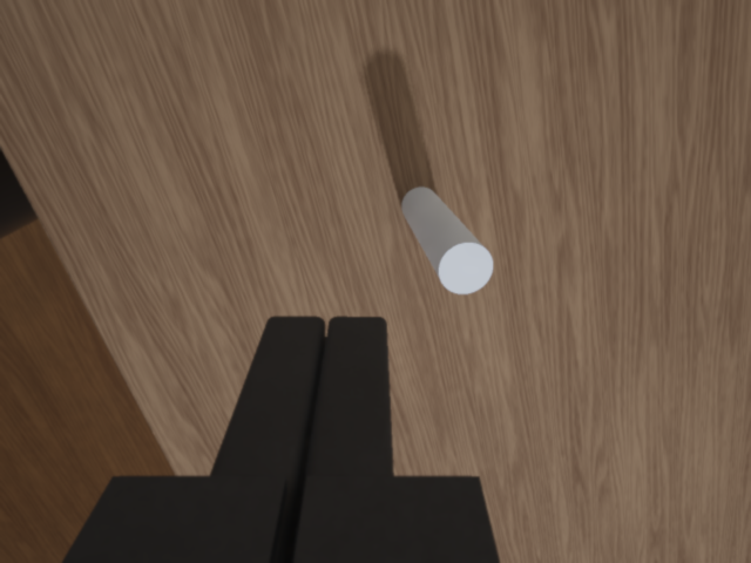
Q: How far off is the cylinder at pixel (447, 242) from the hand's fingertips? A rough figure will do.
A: approx. 0.08 m
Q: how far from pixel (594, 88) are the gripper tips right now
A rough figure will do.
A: approx. 0.20 m
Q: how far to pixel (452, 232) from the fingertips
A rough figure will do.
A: approx. 0.08 m
